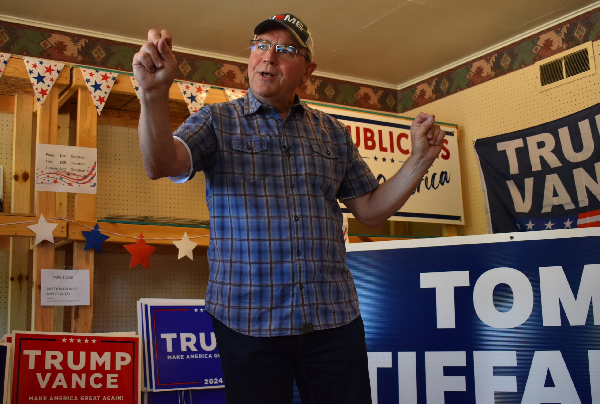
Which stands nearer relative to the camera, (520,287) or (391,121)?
(520,287)

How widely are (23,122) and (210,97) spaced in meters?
1.33

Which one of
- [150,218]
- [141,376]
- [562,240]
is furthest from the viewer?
[150,218]

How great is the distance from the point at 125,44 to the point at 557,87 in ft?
11.3

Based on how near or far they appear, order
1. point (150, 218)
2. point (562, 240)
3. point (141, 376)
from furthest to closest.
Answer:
point (150, 218) → point (141, 376) → point (562, 240)

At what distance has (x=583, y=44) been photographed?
391cm

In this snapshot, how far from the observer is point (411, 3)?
3.76 metres

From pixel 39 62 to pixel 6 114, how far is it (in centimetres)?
85

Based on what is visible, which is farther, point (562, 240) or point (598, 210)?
point (598, 210)

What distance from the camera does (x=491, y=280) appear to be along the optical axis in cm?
215

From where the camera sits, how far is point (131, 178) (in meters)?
4.20

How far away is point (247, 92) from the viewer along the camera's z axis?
4.44 ft

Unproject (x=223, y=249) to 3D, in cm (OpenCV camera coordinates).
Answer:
(-16, 10, 113)

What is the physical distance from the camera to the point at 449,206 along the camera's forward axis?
4.45 meters

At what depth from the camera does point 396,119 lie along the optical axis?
4352 millimetres

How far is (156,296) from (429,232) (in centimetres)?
256

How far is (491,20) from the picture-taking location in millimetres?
4074

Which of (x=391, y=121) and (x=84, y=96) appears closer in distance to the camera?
(x=84, y=96)

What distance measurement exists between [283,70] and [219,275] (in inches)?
20.5

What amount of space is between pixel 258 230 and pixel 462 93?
414 centimetres

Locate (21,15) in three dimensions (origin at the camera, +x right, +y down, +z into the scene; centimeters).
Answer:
(-206, -138, 389)

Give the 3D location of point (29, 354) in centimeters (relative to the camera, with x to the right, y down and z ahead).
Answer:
(-144, 81, 281)

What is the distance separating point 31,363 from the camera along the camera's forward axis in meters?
2.80
